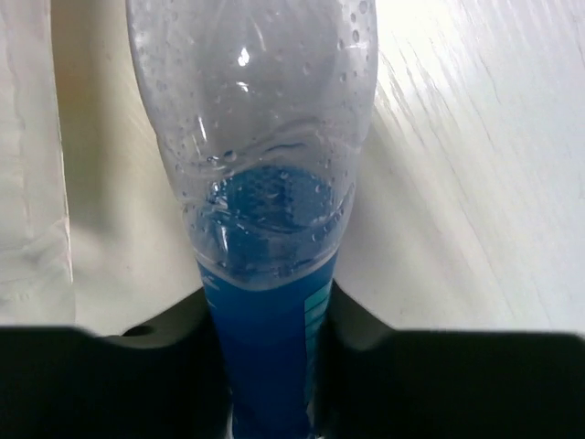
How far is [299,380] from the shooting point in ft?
0.306

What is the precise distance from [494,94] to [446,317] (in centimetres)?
10.6

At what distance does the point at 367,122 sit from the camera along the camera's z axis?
0.138 m

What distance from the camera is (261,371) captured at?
91mm

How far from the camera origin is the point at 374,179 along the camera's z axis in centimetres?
14.9

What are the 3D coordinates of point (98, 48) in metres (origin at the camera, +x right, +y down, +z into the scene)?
(-0.072, -0.065, 0.131)

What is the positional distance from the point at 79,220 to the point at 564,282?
0.228 metres

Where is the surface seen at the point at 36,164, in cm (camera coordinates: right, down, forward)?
(-11.0, -2.6, 15.2)

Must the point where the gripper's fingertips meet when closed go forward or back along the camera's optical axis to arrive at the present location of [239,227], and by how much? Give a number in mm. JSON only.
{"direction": "back", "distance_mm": 55}

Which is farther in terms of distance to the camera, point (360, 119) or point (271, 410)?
point (360, 119)

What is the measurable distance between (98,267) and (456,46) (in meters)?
0.182

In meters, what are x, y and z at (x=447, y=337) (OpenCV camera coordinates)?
(0.015, 0.011, 0.034)

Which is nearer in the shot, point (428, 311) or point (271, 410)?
point (271, 410)

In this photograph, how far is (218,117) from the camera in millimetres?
120

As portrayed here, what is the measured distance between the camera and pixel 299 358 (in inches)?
3.62

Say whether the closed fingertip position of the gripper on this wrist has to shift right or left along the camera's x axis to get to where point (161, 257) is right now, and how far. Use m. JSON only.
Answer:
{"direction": "left", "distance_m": 0.056}

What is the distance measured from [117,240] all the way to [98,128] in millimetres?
52

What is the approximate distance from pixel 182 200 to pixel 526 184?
140 mm

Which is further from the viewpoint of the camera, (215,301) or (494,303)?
(494,303)

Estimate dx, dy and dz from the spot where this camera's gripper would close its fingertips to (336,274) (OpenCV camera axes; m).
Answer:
(0.027, 0.007, 0.021)

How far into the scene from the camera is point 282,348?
0.295ft

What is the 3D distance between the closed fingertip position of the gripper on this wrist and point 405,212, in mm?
59

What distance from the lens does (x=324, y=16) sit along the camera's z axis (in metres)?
0.118

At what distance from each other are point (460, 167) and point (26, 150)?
18.1 cm

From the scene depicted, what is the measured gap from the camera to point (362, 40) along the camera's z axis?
125 millimetres

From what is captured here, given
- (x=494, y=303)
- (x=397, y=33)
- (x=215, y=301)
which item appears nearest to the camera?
(x=215, y=301)

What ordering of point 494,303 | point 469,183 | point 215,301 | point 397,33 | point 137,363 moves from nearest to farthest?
point 137,363 < point 215,301 < point 397,33 < point 469,183 < point 494,303
